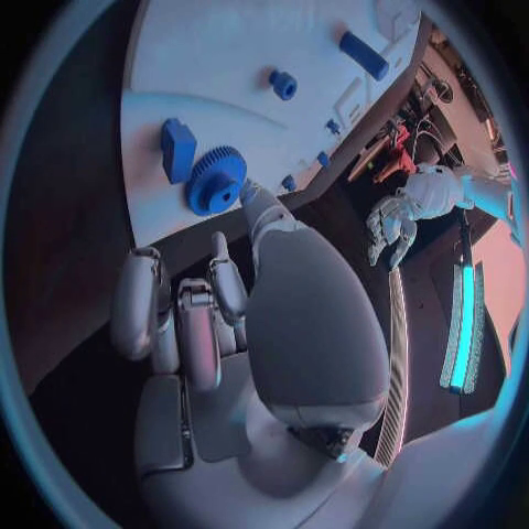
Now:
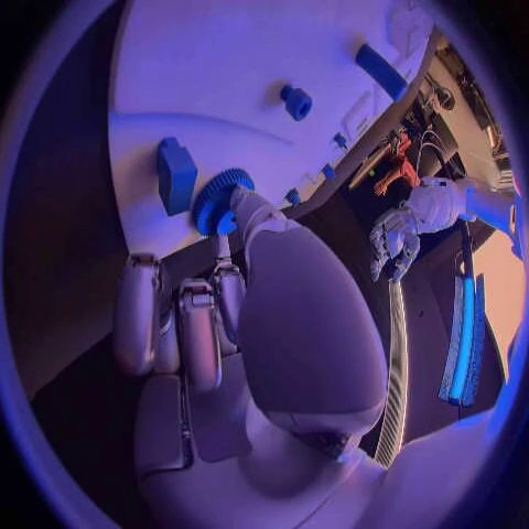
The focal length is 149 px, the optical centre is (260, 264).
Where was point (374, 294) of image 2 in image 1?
[374, 286]
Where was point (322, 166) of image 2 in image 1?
[317, 154]
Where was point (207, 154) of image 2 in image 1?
[205, 134]
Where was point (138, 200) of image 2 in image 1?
[143, 174]
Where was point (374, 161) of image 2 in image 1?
[372, 153]
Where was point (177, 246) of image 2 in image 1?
[178, 226]
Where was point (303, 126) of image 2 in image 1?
[294, 110]
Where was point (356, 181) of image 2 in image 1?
[355, 173]
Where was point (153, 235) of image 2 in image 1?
[155, 211]
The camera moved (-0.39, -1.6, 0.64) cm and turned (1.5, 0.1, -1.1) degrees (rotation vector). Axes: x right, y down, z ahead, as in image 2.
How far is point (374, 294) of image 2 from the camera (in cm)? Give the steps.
Same point in image 1: (374, 286)
Lens distortion: too large to triangulate
Depth ~ 147.8 cm
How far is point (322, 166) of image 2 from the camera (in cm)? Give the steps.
Same point in image 1: (317, 154)
Lens distortion: too large to triangulate
Depth ~ 24.3 cm
